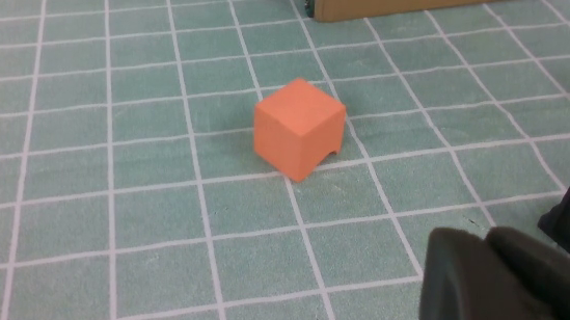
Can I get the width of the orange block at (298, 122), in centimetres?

5.0cm

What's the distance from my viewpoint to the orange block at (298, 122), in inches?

13.0in

